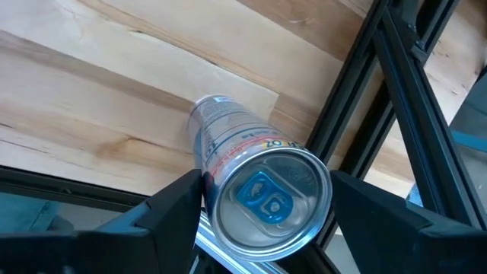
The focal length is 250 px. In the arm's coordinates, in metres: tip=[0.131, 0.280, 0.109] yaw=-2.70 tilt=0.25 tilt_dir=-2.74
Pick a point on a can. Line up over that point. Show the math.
Can: pixel (268, 183)
Going straight down, the gripper lands at: (271, 179)
Offset right in the image ~ -0.005 m
Offset up in the image ~ 0.005 m
Image right, in the arm's axes = (cos(yaw), sin(yaw)) = (cos(-2.70), sin(-2.70)) = (-0.904, -0.427)
Image up, in the arm's axes = (-sin(yaw), cos(yaw)) = (0.427, -0.904)
Move = offset right * image right + offset up * image up = -0.005 * (-0.904, -0.427) + 0.005 * (0.427, -0.904) = (0.007, -0.002) m
Goal = tip + move = (0.131, 0.280) + (0.007, -0.002) = (0.138, 0.278) m
Length of the move = sqrt(0.007**2 + (-0.002)**2) = 0.007 m
Lined up already (within 0.02 m)? 0.007 < 0.02, so yes
